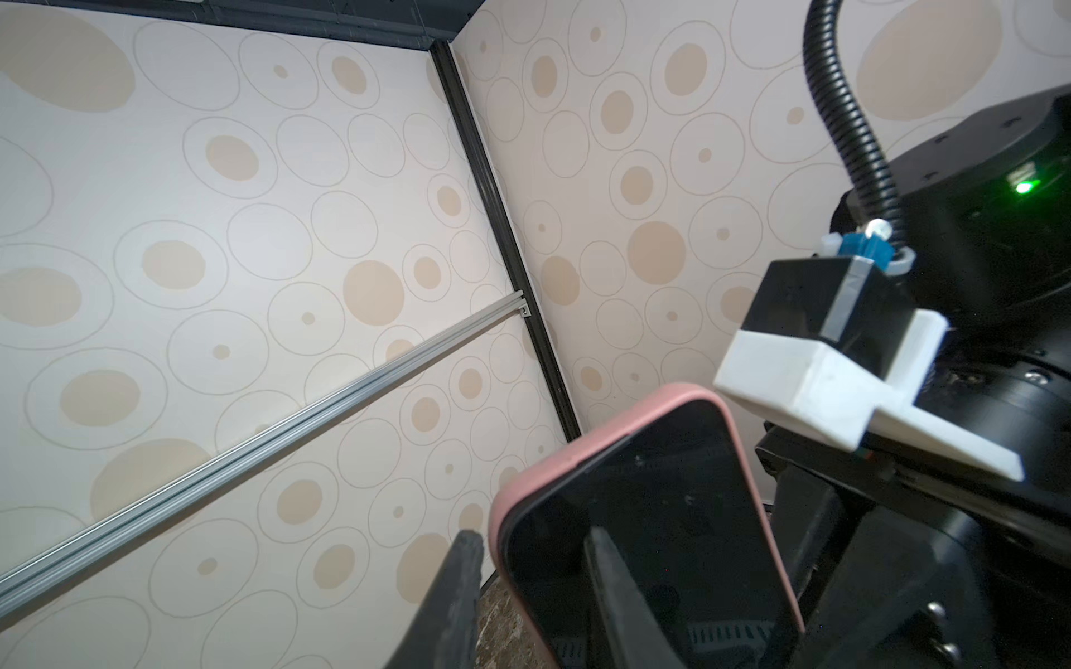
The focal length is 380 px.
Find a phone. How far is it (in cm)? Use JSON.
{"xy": [648, 522], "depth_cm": 10.4}
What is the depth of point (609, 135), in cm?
63.9
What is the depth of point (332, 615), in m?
0.56
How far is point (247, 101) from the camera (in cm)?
54.5
